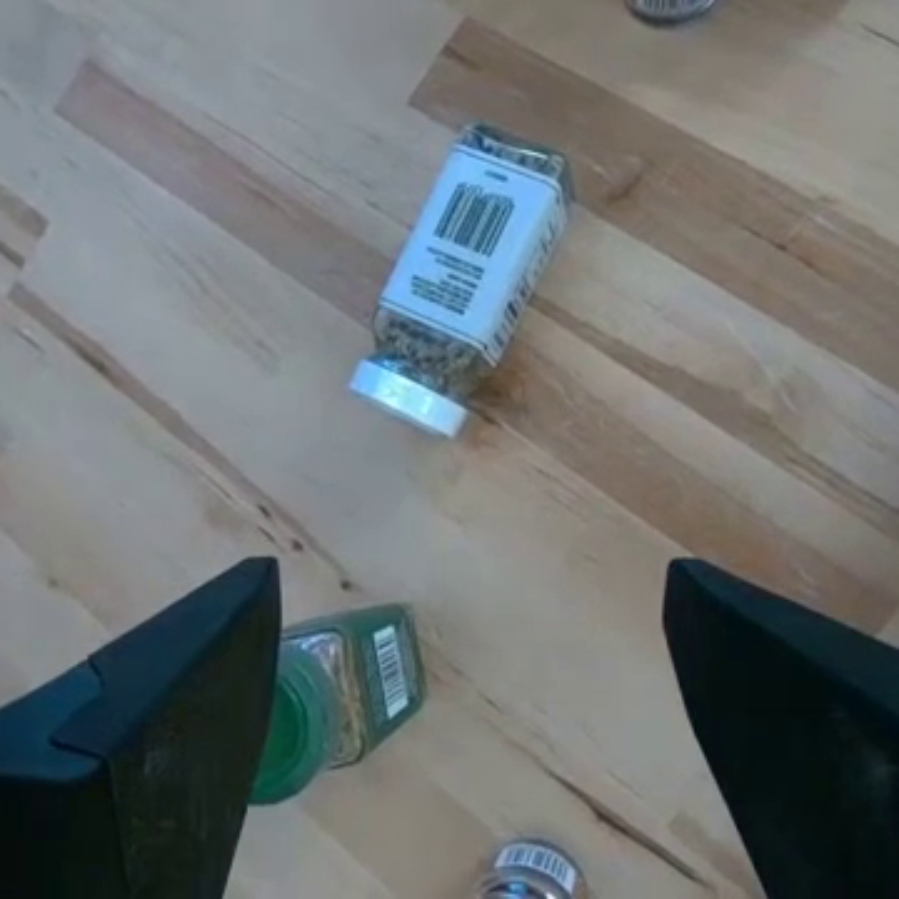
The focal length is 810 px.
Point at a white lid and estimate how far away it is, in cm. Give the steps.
Position in the image: (413, 400)
Endpoints: (354, 372), (459, 425)
Size in the image = √((459 − 354)² + (425 − 372)²) = 118 px
Actual size ≈ 4.3 cm
Distance = focal length × actual size / size in the image = 810 × 4.3 / 118 = 29.5 cm
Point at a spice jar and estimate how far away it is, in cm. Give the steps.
Position in the image: (483, 238)
Endpoints: (398, 416), (528, 143)
Size in the image = √((528 − 398)² + (416 − 143)²) = 302 px
Actual size ≈ 10.7 cm
Distance = focal length × actual size / size in the image = 810 × 10.7 / 302 = 28.7 cm
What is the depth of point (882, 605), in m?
0.279
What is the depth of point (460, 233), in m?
0.285
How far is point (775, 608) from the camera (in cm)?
8.8
